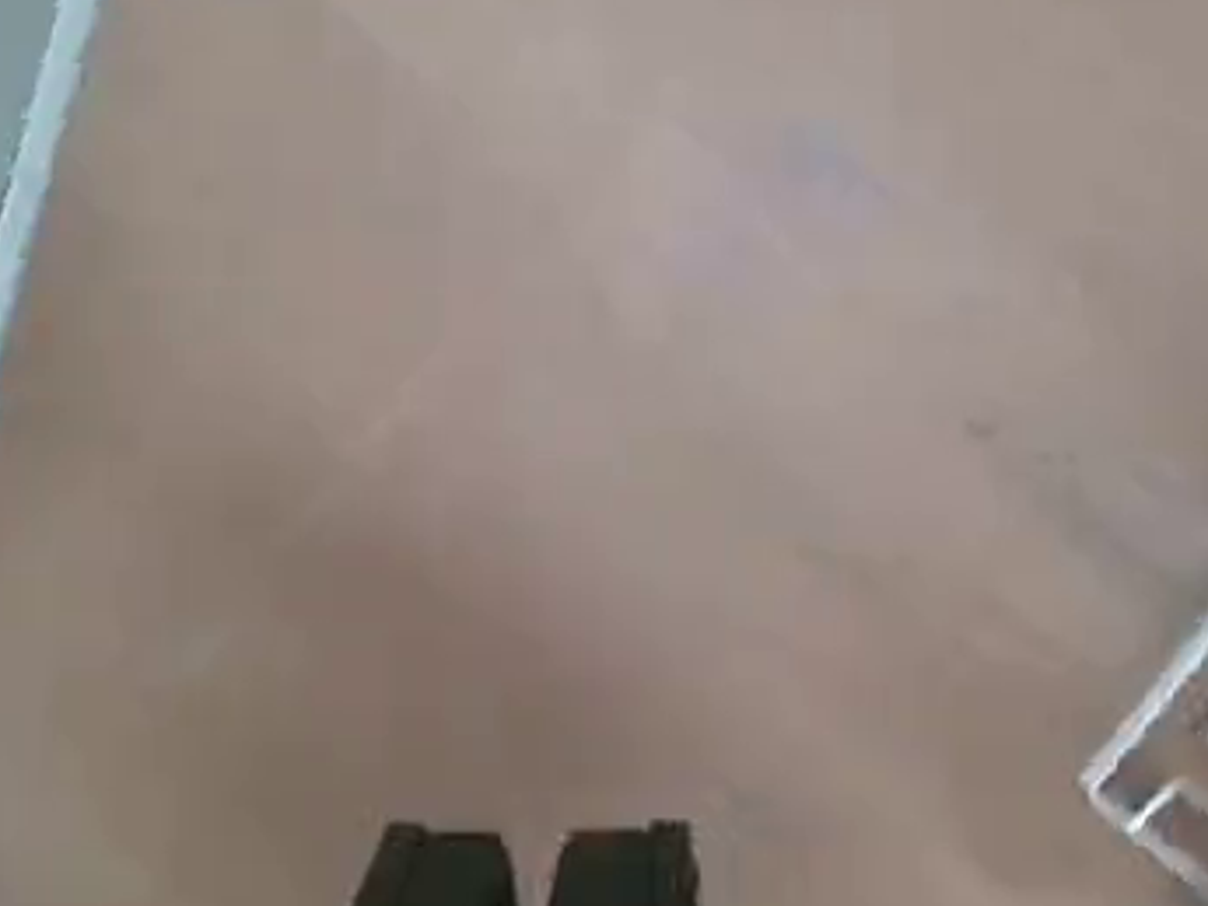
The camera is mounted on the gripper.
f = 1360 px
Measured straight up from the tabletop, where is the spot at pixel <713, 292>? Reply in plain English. Measured up from the tabletop, the spot at pixel <713, 292> is at 0.0 centimeters.
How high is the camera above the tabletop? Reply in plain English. The camera is 53.4 centimeters above the tabletop.
